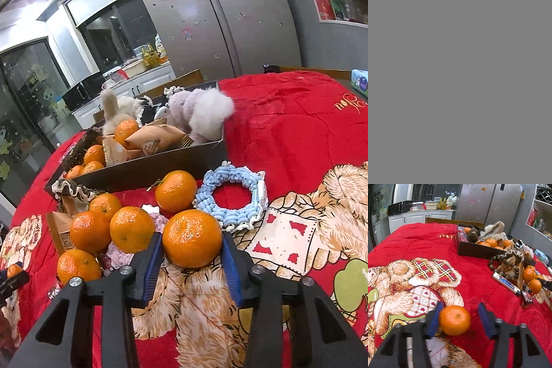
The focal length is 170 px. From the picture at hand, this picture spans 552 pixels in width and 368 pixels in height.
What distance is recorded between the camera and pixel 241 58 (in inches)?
34.53

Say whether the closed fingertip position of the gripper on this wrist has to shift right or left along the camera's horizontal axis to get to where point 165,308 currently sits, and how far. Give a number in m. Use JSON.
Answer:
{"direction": "left", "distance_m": 0.020}

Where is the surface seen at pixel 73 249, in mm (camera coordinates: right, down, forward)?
(-94, 54, 118)

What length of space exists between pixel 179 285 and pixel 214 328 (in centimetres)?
4.1

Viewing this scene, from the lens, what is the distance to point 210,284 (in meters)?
0.102

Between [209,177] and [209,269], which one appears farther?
[209,177]

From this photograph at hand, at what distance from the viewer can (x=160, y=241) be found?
0.352ft

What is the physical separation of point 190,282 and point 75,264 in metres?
0.088

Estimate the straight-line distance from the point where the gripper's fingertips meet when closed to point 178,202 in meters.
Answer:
0.033

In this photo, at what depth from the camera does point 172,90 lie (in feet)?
0.634

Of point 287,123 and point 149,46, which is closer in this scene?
point 287,123

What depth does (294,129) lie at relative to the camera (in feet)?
0.582

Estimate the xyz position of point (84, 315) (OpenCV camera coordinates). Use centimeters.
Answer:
(-4.3, 5.3, 4.8)

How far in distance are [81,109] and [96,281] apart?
215.0 centimetres

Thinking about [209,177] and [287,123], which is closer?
[209,177]

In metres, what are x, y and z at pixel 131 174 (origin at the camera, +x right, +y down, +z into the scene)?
(-0.057, -0.010, 0.184)

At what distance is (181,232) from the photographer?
0.103 meters

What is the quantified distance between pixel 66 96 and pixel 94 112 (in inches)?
17.04

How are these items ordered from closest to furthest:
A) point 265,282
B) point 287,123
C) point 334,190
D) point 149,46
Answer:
point 265,282 → point 334,190 → point 287,123 → point 149,46

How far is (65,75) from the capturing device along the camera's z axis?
5.092 feet

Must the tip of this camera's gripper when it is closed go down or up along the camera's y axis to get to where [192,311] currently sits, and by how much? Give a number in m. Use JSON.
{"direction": "down", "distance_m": 0.041}

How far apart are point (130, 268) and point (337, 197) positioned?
16.0 cm

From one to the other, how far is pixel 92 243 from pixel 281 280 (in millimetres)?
143

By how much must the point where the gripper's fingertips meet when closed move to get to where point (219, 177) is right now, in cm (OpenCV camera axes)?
(2.5, -4.8, 2.2)

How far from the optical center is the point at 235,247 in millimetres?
93

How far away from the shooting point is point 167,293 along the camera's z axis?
0.107 metres

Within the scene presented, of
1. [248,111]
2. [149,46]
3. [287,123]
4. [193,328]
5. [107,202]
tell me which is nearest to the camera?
[193,328]
